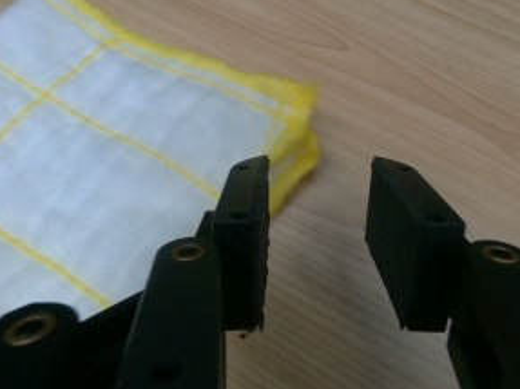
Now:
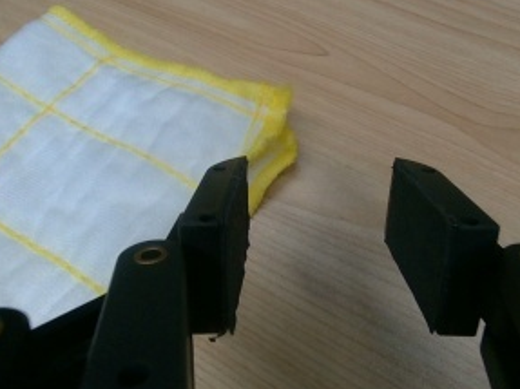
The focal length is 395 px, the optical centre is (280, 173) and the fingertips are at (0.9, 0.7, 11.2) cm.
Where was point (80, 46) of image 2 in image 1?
[80, 26]
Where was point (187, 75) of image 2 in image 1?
[200, 65]
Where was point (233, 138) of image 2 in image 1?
[251, 138]
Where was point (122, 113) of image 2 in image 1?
[128, 104]
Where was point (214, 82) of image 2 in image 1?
[230, 75]
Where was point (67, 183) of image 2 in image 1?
[69, 182]
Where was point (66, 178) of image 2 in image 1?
[66, 176]
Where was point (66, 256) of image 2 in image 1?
[68, 264]
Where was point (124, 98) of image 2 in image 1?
[130, 88]
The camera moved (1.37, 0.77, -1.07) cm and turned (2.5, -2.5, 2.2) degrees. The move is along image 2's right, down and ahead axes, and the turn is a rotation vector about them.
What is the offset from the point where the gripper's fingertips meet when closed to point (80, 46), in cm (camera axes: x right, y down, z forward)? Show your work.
In image 1: (80, 26)
Lens distortion: small
Corrected for the turn = (80, 26) rotated by (-2.5, 2.5, -2.2) degrees = (99, 55)
Parallax in x = 99 − 80 = 19 px
Pixels from centre = 99 − 280 = -181 px
Depth = (focal length × move right − pixels from centre × move ahead) ÷ parallax = (395 × 1.37 − (-181) × (-1.07)) ÷ 19 = (541.15 − 193.67) ÷ 19 = 347.48 ÷ 19 = 18.3 cm
Right of the camera = (x − centre x) × depth ÷ focal length = (80 − 280) × 18.3 ÷ 395 = -9.3 cm
Down from the camera = (y − centre y) × depth ÷ focal length = (46 − 173) × 18.3 ÷ 395 = -5.9 cm
From the fingertips = (right, down, depth) − fingertips = (-9.3, -5.9, 18.3) − (0.9, 0.7, 11.2) = (-10.2, -6.6, 7.1) cm
Between the fingers? no
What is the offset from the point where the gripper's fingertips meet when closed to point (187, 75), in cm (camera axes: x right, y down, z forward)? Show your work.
In image 1: (200, 65)
Lens distortion: small
Corrected for the turn = (200, 65) rotated by (-2.5, 2.5, -2.2) degrees = (215, 87)
Parallax in x = 215 − 187 = 28 px
Pixels from centre = 215 − 280 = -65 px
Depth = (focal length × move right − pixels from centre × move ahead) ÷ parallax = (395 × 1.37 − (-65) × (-1.07)) ÷ 28 = (541.15 − 69.55) ÷ 28 = 471.6 ÷ 28 = 16.8 cm
Right of the camera = (x − centre x) × depth ÷ focal length = (187 − 280) × 16.8 ÷ 395 = -4.0 cm
Down from the camera = (y − centre y) × depth ÷ focal length = (75 − 173) × 16.8 ÷ 395 = -4.2 cm
From the fingertips = (right, down, depth) − fingertips = (-4.0, -4.2, 16.8) − (0.9, 0.7, 11.2) = (-4.9, -4.9, 5.6) cm
Between the fingers? no
